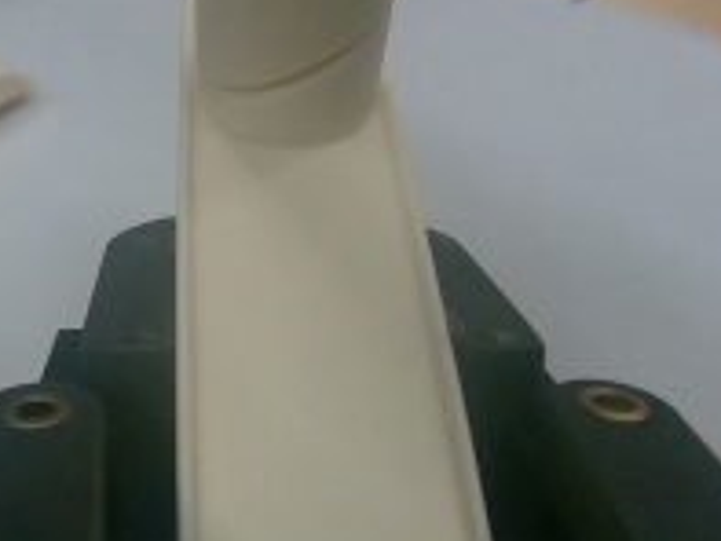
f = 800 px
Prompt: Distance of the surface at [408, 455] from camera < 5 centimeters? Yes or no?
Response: No.

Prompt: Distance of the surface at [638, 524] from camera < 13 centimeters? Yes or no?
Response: Yes.

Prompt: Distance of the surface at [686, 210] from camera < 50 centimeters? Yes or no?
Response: Yes.

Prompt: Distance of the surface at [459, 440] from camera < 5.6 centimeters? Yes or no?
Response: No.

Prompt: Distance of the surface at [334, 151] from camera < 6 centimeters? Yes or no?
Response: No.

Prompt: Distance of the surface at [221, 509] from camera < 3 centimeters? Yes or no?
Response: No.

